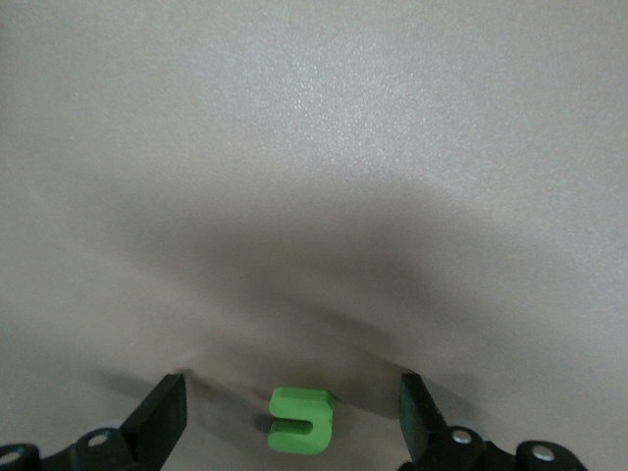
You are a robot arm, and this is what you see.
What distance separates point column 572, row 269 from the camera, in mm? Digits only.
131

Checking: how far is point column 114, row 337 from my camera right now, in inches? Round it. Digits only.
6

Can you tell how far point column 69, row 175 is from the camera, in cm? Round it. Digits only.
14

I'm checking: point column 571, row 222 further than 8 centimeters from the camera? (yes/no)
yes

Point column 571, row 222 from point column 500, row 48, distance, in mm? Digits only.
62

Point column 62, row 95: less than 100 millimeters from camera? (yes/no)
no

